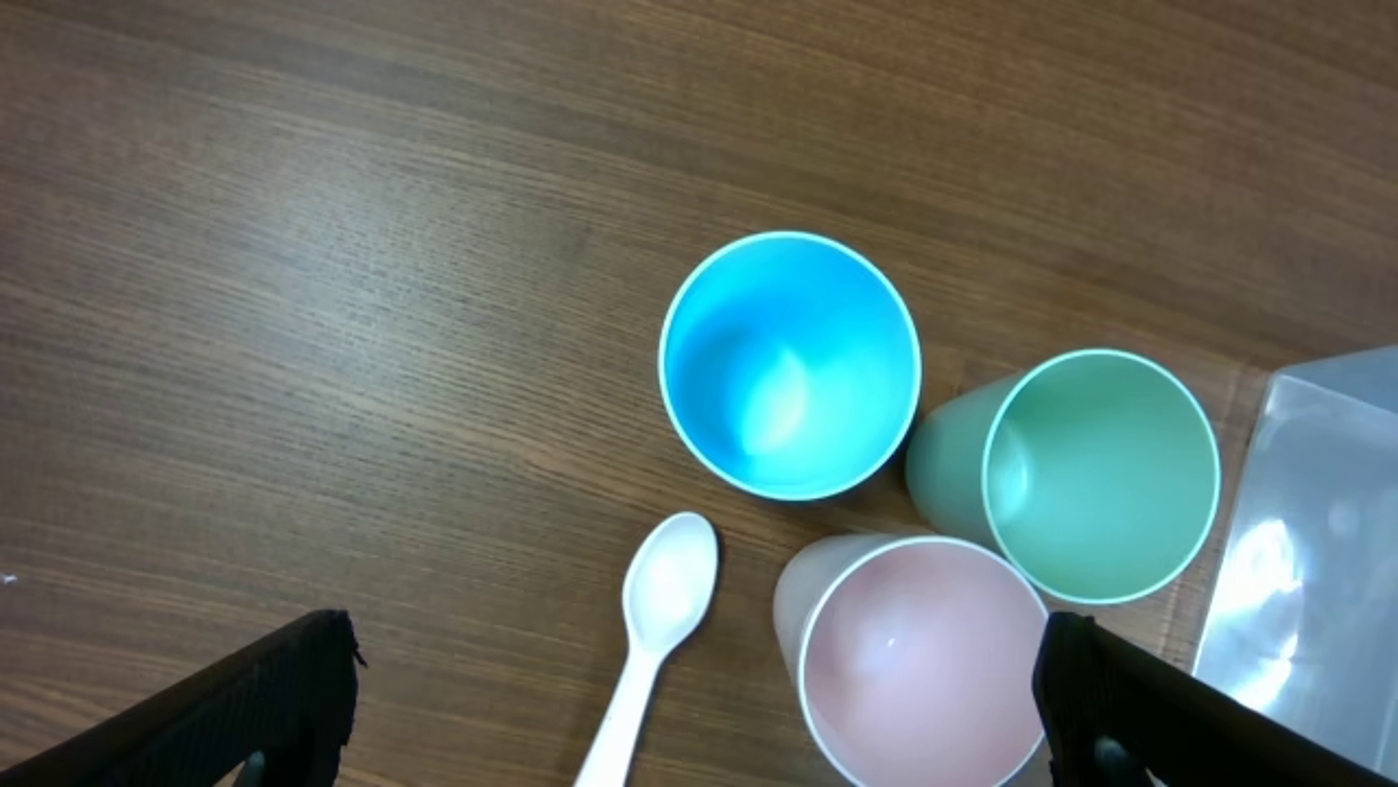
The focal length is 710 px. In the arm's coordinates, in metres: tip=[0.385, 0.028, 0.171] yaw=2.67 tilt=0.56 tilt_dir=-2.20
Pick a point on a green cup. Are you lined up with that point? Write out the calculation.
Green cup: pixel (1060, 460)
Spot straight below the gripper: (650, 528)
Offset right in the picture ≈ 0.159 m
Offset up in the picture ≈ 0.027 m
Picture right, in the arm's axes = (cos(yaw), sin(yaw)) = (cos(2.67), sin(2.67)) = (-0.891, 0.454)
Picture up, in the arm's axes = (-sin(yaw), cos(yaw)) = (-0.454, -0.891)
Move = offset right × picture right + offset up × picture up = 0.159 × (-0.891, 0.454) + 0.027 × (-0.454, -0.891) = (-0.154, 0.048) m
New position = tip + move = (0.385, 0.028) + (-0.154, 0.048) = (0.231, 0.076) m
Length of the move = √((-0.154)² + 0.048²) = 0.161 m
Lined up (within 0.02 m)? 0.161 ≥ 0.02, so no
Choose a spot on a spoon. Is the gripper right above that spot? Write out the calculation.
Spoon: pixel (667, 589)
Spot straight below the gripper: (650, 528)
Offset right in the picture ≈ 0.007 m
Offset up in the picture ≈ -0.022 m
Picture right, in the arm's axes = (cos(yaw), sin(yaw)) = (cos(2.67), sin(2.67)) = (-0.891, 0.454)
Picture up, in the arm's axes = (-sin(yaw), cos(yaw)) = (-0.454, -0.891)
Move = offset right × picture right + offset up × picture up = 0.007 × (-0.891, 0.454) + (-0.022) × (-0.454, -0.891) = (0.004, 0.023) m
New position = tip + move = (0.385, 0.028) + (0.004, 0.023) = (0.389, 0.051) m
Length of the move = √(0.004² + 0.023²) = 0.023 m
Lined up (within 0.02 m)? 0.023 ≥ 0.02, so no
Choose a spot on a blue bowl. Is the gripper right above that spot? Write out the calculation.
Blue bowl: pixel (789, 335)
Spot straight below the gripper: (650, 528)
Offset right in the picture ≈ 0.053 m
Offset up in the picture ≈ 0.074 m
Picture right, in the arm's axes = (cos(yaw), sin(yaw)) = (cos(2.67), sin(2.67)) = (-0.891, 0.454)
Picture up, in the arm's axes = (-sin(yaw), cos(yaw)) = (-0.454, -0.891)
Move = offset right × picture right + offset up × picture up = 0.053 × (-0.891, 0.454) + 0.074 × (-0.454, -0.891) = (-0.081, -0.042) m
New position = tip + move = (0.385, 0.028) + (-0.081, -0.042) = (0.304, -0.014) m
Length of the move = √((-0.081)² + (-0.042)²) = 0.091 m
Lined up (within 0.02 m)? 0.091 ≥ 0.02, so no
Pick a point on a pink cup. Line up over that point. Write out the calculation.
Pink cup: pixel (909, 615)
Spot straight below the gripper: (650, 528)
Offset right in the picture ≈ 0.093 m
Offset up in the picture ≈ -0.029 m
Picture right, in the arm's axes = (cos(yaw), sin(yaw)) = (cos(2.67), sin(2.67)) = (-0.891, 0.454)
Picture up, in the arm's axes = (-sin(yaw), cos(yaw)) = (-0.454, -0.891)
Move = offset right × picture right + offset up × picture up = 0.093 × (-0.891, 0.454) + (-0.029) × (-0.454, -0.891) = (-0.070, 0.068) m
New position = tip + move = (0.385, 0.028) + (-0.070, 0.068) = (0.315, 0.096) m
Length of the move = √((-0.070)² + 0.068²) = 0.098 m
Lined up before the move (within 0.02 m)? 0.098 ≥ 0.02, so no
